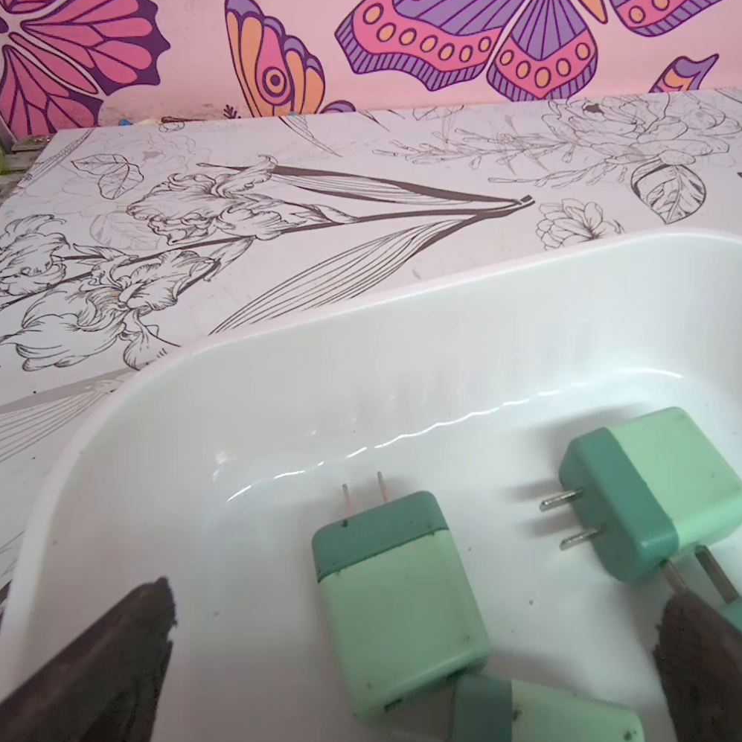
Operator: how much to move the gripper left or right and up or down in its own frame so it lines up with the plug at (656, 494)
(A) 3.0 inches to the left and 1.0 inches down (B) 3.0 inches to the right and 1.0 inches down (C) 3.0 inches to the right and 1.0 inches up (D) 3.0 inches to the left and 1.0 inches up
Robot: B
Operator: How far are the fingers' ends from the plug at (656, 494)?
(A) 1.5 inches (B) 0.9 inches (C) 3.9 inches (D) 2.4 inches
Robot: C
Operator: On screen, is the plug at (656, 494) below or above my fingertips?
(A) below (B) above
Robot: B
